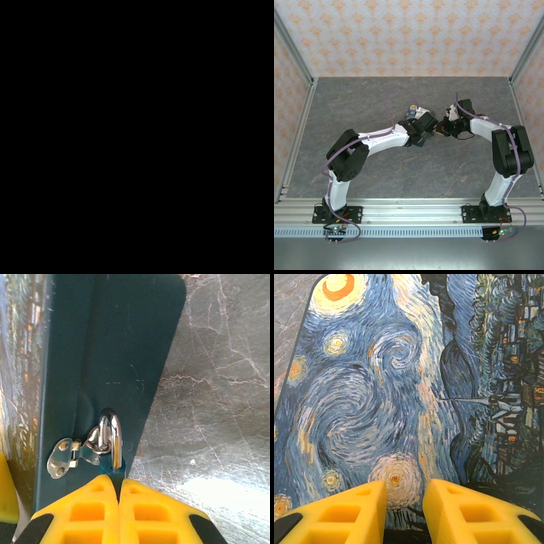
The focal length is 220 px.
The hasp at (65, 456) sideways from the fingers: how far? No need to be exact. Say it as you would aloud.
Twenty-six millimetres left.
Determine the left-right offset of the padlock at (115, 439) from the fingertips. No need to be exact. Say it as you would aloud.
Three millimetres left.
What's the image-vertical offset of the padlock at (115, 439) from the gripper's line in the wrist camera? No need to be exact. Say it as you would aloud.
Sixteen millimetres up.
